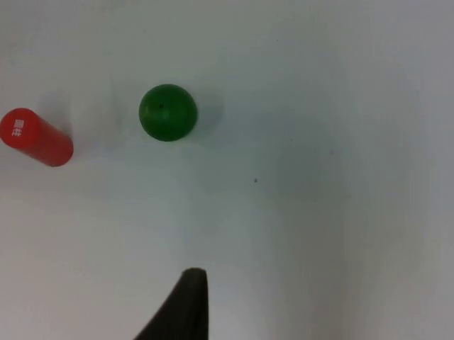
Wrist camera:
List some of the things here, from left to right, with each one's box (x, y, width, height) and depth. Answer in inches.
1. red cylinder: [0, 108, 73, 58], 11.5 in
2. green ball: [139, 84, 58, 58], 12.3 in

